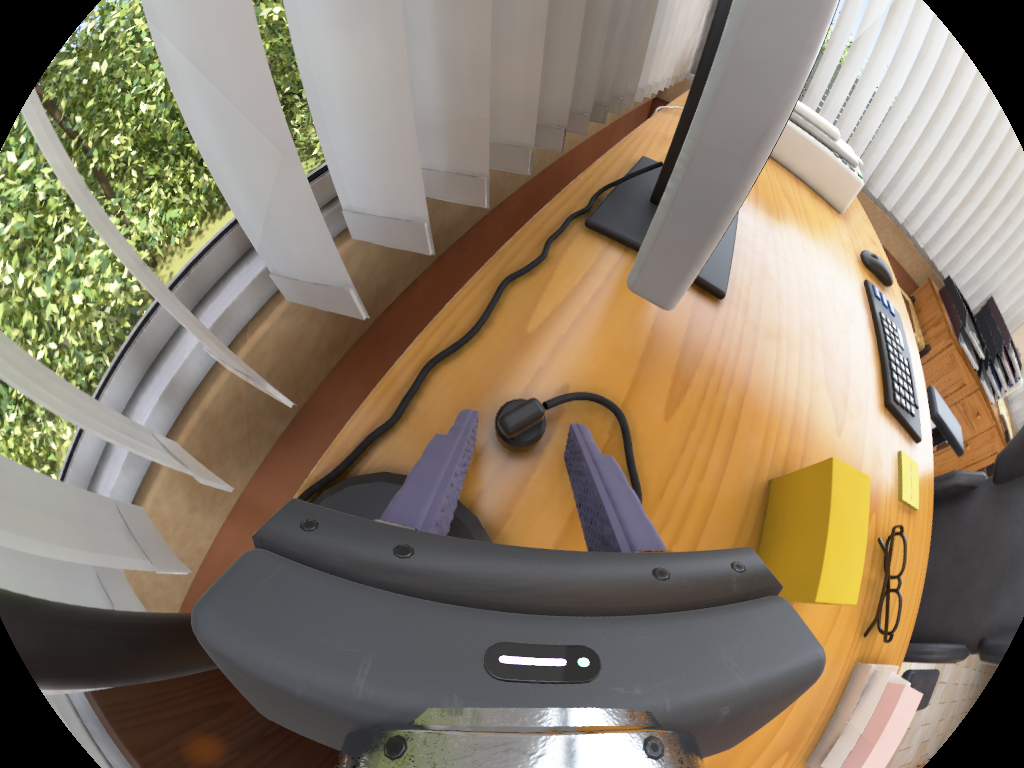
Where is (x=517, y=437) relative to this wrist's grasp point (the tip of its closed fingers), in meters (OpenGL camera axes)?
(-0.003, -0.003, -0.008)

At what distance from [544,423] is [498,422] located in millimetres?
32

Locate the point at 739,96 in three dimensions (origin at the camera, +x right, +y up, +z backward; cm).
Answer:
(7.2, 9.1, -6.2)

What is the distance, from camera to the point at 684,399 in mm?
253

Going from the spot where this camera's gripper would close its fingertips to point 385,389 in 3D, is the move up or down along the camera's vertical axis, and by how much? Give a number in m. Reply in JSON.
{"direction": "up", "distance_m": 0.027}

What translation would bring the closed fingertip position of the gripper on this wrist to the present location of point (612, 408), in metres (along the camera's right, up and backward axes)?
(0.064, 0.014, -0.024)

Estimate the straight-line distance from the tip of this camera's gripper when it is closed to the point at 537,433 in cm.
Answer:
1.4

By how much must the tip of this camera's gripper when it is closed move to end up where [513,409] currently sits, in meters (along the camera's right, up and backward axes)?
(-0.005, 0.016, -0.002)

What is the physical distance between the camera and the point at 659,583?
6.2 cm

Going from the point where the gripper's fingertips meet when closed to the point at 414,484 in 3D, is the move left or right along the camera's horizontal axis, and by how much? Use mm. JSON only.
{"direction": "left", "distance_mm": 40}

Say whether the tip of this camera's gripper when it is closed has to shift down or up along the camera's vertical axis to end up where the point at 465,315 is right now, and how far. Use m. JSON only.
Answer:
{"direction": "up", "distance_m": 0.088}

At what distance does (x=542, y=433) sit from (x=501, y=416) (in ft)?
0.102

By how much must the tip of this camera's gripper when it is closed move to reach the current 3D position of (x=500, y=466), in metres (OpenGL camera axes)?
(-0.014, -0.025, -0.019)

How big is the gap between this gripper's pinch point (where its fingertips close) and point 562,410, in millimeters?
51

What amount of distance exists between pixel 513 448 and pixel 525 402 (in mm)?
33

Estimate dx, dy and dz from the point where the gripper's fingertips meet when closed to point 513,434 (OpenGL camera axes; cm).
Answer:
(-0.5, 0.1, 0.1)

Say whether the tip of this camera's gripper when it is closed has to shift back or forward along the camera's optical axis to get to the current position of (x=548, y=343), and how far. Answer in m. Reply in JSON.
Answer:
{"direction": "forward", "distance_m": 0.062}

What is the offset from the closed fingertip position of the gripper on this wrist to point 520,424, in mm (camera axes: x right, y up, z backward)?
(-1, 7, 2)

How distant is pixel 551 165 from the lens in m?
0.666

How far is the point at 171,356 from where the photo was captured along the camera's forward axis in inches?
8.24
